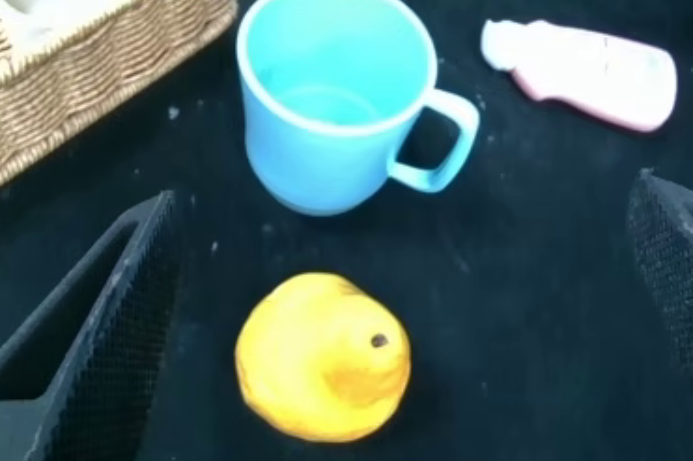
[INFO] breadth of the fruit: 7.0 cm
[INFO] pixel of the mug: column 333, row 92
